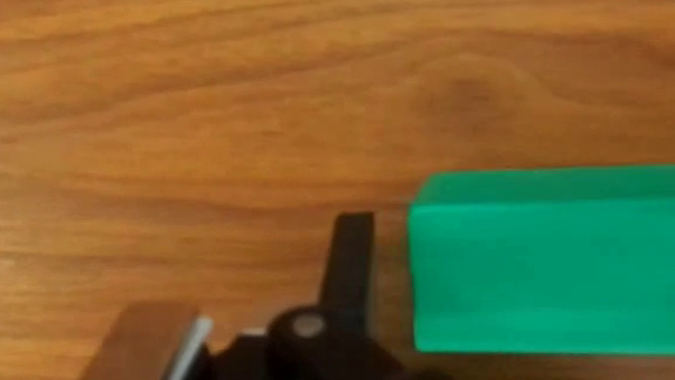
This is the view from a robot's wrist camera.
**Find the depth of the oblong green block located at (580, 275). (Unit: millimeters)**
152 mm

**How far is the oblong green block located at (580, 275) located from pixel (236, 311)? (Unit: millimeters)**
88 mm

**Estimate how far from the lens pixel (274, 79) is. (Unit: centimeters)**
19.3 cm

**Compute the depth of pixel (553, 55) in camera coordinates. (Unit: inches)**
6.8 in

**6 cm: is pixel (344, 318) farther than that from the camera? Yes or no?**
yes

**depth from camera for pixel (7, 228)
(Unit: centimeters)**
22.2 cm

